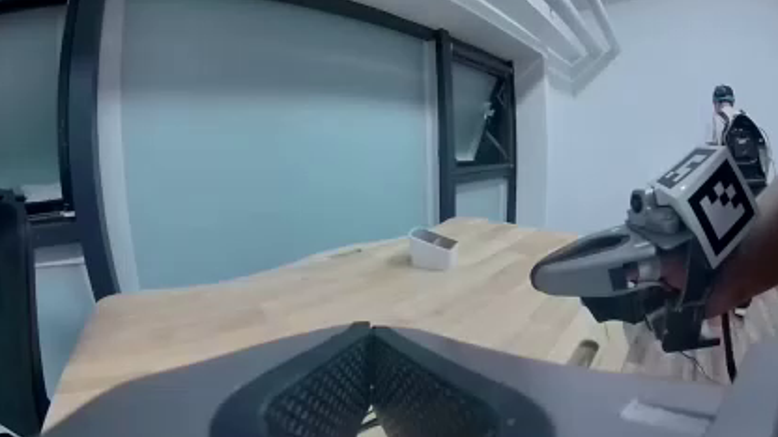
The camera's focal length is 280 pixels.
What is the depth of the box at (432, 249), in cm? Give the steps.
Real span ~ 12.9 cm
Edges: (408, 249), (455, 249)
Apparent span = 455 - 408 = 47 px
Distance = focal length * real span / apparent span = 280 * 12.9 / 47 = 76.9 cm
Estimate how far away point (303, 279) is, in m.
0.714
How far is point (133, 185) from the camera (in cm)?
85.3
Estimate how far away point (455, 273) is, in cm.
71.1
